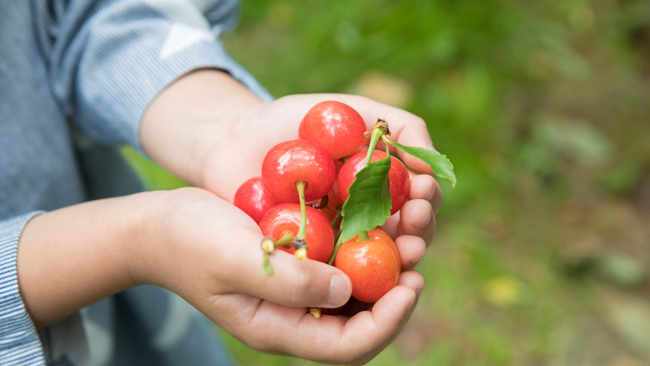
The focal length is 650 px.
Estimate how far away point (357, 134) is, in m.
0.221
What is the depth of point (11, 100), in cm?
23.5
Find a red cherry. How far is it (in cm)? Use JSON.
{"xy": [292, 224], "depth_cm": 19.5}
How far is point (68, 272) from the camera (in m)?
0.209
